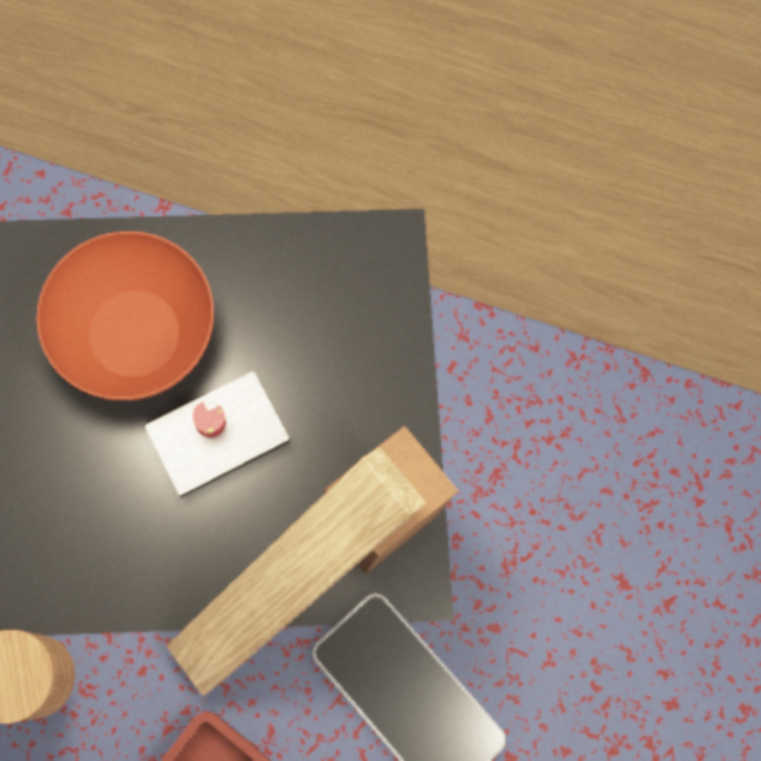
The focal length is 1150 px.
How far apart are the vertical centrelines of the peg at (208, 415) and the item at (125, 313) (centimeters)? 9.9 cm
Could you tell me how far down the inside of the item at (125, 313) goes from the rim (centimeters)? 5.2 cm
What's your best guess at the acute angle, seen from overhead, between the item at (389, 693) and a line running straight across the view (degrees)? 48 deg
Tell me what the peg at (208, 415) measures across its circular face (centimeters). 2.5 cm
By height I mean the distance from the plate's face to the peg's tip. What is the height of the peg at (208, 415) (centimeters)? 2.3 cm
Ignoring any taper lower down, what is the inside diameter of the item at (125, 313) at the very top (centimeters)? 13.2 cm
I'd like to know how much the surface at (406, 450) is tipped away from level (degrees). 0 deg
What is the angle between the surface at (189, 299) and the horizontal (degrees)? 53 deg
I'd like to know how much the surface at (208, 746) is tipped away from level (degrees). 0 deg
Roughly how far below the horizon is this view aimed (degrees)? 75 deg
